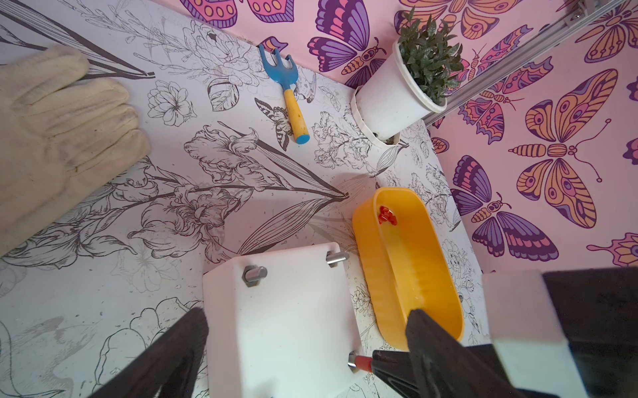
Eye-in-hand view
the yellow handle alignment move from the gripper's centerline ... 0.04 m to the left, 0.06 m up
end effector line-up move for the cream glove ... 0.24 m to the left, 0.04 m up
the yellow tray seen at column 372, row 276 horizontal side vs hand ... right
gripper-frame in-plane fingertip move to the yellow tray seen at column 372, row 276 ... 0.10 m to the right, 0.18 m down
